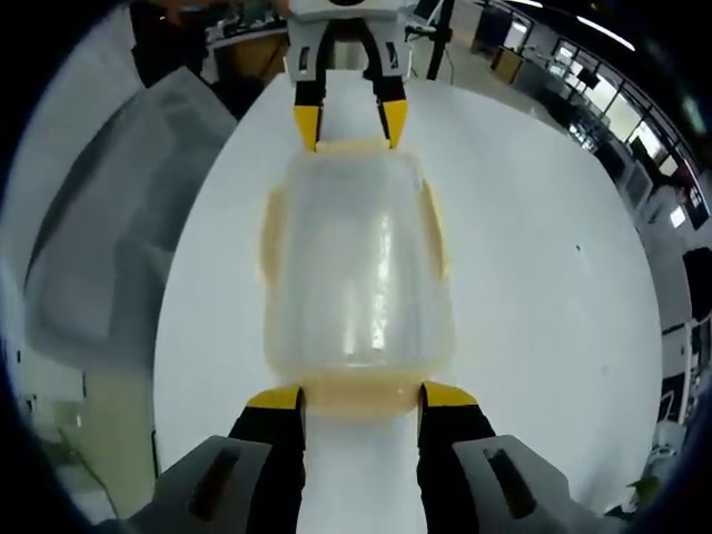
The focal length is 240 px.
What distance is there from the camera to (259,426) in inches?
2.64

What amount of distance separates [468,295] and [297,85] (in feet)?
0.821

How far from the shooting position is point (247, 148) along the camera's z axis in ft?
0.939

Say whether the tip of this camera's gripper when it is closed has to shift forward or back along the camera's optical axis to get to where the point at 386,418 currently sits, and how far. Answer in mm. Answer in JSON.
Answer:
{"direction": "forward", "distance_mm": 47}

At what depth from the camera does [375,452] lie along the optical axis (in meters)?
0.162

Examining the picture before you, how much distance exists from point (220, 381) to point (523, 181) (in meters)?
0.495

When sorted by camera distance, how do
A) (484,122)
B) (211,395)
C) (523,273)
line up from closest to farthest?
(211,395), (523,273), (484,122)

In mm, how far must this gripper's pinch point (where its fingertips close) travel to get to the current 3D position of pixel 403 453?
113

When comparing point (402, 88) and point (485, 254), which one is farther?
point (485, 254)

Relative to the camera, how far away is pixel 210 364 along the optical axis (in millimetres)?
180

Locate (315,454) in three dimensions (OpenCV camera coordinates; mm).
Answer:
(-38, 157, 158)

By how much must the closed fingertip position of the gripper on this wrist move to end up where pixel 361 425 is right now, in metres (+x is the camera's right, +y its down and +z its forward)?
(-0.010, 0.075, 0.044)

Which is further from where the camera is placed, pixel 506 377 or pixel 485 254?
pixel 485 254

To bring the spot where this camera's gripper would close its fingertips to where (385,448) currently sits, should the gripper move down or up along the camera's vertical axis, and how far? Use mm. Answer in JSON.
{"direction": "down", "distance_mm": 98}

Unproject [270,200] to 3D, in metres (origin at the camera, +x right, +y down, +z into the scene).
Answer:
(-0.100, -0.082, 0.245)

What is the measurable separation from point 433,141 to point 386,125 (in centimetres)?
19.5

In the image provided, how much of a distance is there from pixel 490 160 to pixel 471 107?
8.50 inches

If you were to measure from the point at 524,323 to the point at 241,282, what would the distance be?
30.4 centimetres

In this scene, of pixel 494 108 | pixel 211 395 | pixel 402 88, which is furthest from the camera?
pixel 494 108

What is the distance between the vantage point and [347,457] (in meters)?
0.159

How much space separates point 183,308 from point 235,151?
0.236 meters

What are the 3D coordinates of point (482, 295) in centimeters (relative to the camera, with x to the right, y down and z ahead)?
(12.9, 2.3, 22.3)

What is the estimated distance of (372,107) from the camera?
34.3 centimetres

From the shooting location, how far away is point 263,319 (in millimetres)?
201

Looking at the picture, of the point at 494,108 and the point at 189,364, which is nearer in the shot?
the point at 189,364

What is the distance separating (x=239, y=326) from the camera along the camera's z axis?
0.644 feet

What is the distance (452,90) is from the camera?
42.7cm
